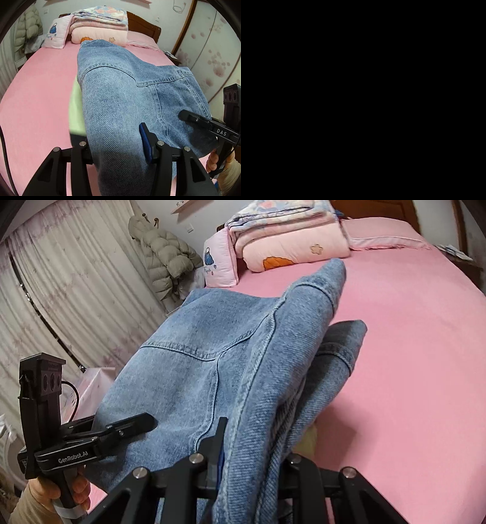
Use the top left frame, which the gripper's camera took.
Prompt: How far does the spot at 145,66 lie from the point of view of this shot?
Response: 193 mm

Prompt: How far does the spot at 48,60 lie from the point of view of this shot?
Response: 534 mm

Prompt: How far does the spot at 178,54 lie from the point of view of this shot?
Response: 1504 mm

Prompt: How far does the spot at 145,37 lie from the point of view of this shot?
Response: 1239 mm

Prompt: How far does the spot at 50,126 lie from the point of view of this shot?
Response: 267 mm

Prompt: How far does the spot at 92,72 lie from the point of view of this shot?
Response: 115 mm

